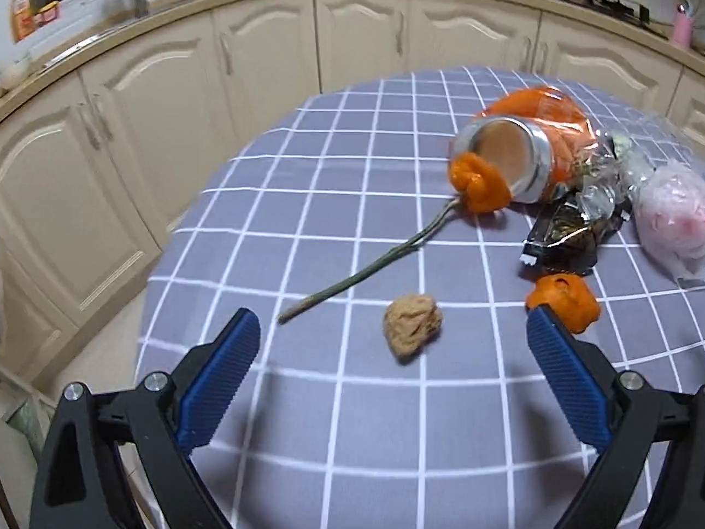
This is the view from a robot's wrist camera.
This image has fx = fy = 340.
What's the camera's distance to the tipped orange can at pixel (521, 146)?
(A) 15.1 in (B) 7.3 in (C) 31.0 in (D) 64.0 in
(B) 7.3 in
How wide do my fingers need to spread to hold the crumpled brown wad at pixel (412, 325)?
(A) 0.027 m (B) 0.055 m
(A) 0.027 m
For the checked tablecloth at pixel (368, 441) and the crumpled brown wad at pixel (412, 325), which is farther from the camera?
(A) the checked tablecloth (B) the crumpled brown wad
(B) the crumpled brown wad
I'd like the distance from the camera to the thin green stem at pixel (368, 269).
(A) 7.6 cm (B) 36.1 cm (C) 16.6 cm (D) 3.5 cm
(C) 16.6 cm
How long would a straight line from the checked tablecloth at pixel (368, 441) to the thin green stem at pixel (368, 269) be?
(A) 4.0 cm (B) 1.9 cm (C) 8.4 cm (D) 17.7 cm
(C) 8.4 cm
